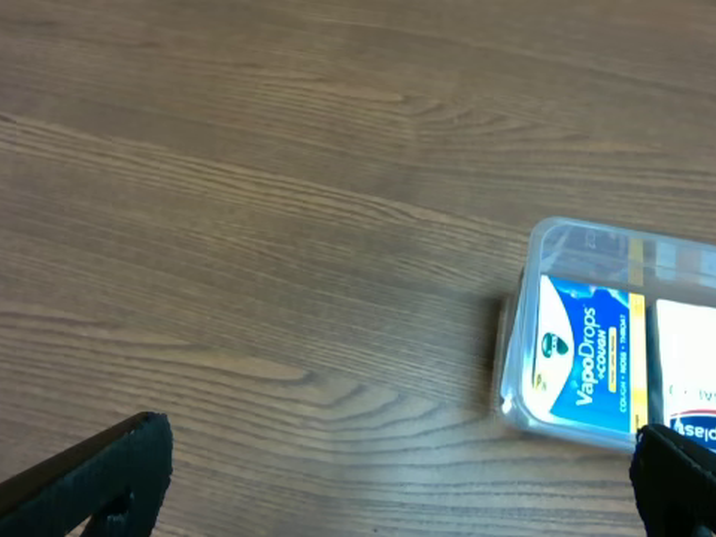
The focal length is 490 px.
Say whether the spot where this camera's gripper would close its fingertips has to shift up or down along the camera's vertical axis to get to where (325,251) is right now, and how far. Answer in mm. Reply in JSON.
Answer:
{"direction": "up", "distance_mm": 48}

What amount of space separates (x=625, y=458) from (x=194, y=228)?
0.38 metres

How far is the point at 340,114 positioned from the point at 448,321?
0.740 feet

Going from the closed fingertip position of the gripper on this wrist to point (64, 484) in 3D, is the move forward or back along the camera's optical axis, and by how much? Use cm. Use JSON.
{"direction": "back", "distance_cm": 2.5}

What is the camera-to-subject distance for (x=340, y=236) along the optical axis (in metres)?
0.41

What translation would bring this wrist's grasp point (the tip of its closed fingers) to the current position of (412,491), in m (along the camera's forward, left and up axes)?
(0.235, -0.030, -0.119)

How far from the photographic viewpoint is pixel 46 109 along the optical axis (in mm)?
472

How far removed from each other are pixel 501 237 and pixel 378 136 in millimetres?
150

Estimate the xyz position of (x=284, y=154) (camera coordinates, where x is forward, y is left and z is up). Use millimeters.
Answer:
(446, 66, 103)

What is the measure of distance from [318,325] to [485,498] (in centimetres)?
17.3

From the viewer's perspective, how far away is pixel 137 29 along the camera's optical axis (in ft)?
1.69

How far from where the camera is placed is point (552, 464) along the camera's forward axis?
1.092 ft

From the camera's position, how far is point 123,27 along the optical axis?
51.6 cm

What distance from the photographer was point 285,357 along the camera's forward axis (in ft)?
1.21

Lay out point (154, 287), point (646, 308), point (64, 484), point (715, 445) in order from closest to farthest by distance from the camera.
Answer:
1. point (64, 484)
2. point (715, 445)
3. point (646, 308)
4. point (154, 287)

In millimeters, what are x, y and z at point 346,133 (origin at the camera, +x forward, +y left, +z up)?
(455, 9, 126)

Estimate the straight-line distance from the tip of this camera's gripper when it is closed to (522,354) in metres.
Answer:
0.19

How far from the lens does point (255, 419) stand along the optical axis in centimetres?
35.2

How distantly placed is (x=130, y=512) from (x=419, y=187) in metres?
0.37

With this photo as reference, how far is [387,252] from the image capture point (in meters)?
0.40

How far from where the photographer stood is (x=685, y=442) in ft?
0.25

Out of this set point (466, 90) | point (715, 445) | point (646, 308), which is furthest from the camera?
point (466, 90)

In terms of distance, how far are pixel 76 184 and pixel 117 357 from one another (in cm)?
16.5

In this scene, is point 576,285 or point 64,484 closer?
point 64,484

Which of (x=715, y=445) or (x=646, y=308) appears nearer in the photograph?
(x=715, y=445)

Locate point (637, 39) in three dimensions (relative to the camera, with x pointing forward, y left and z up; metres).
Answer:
(0.505, -0.308, 0.253)
